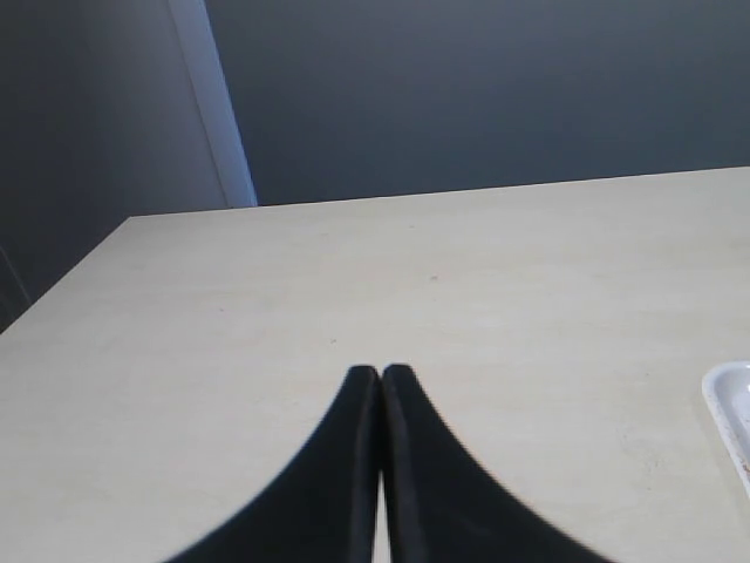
To grasp the tray at 734,411, the jaws have to slide right.
In the pointing direction, the distance still to close between the jaws and the tray at 734,411 is 7.8 inches.
In image space, the end effector points at the tray at 734,411 after moving down.
